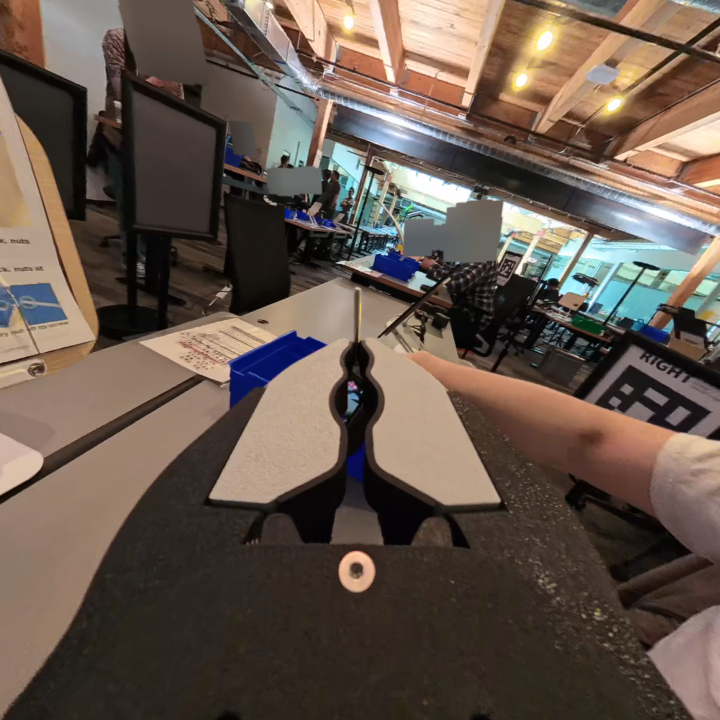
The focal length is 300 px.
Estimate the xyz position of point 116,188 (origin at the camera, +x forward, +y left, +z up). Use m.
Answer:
(2.595, 2.092, 1.474)

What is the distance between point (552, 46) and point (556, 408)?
509.1 cm

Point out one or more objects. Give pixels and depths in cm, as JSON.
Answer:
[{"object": "grey table", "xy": [97, 389], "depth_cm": 44.9}, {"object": "blue bin", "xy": [269, 362], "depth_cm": 56.4}, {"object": "printed sheet", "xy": [218, 342], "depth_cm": 68.4}, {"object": "framed marker board", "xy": [658, 397], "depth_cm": 61.6}, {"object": "thin metal screw", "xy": [357, 311], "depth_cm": 15.4}]

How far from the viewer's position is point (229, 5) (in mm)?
3394

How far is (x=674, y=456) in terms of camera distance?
1.014 feet

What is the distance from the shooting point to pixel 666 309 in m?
4.39

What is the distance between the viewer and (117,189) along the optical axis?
8.435 ft

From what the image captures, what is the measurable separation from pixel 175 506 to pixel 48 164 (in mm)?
389

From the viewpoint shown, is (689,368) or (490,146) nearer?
(689,368)

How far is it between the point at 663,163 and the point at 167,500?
745.5cm

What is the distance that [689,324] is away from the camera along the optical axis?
7.503ft

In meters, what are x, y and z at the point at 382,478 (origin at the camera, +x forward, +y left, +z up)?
(0.069, -0.005, -0.027)

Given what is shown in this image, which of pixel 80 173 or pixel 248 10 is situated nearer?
pixel 80 173

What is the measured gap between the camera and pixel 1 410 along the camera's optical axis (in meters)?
0.37

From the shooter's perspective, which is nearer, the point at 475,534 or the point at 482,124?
the point at 475,534

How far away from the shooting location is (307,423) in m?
0.08

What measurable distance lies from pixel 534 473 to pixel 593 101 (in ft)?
20.03

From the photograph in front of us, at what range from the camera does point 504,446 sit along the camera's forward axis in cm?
7.8
